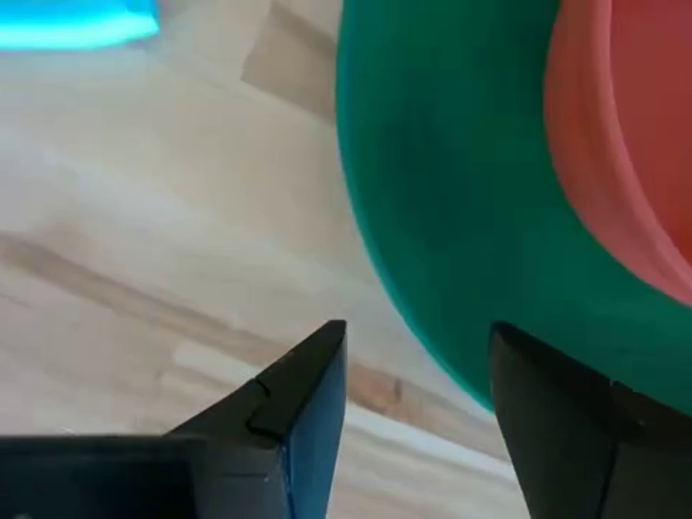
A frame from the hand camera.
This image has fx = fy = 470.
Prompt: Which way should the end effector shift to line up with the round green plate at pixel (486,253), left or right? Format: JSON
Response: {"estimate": "right"}

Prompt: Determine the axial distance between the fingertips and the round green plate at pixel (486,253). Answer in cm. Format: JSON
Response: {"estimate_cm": 7.0}

